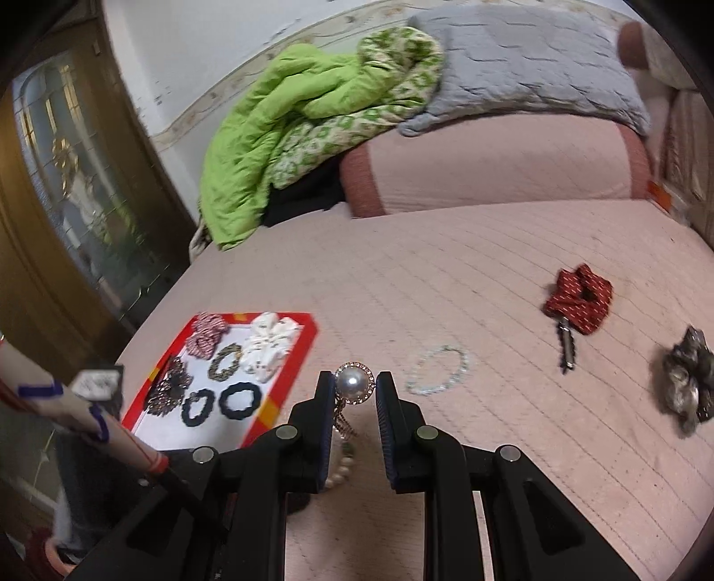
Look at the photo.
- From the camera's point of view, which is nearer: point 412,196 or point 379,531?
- point 379,531
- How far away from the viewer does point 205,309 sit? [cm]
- approximately 52.7 cm
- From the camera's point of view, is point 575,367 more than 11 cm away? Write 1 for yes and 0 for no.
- 1
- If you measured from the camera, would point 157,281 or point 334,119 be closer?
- point 334,119
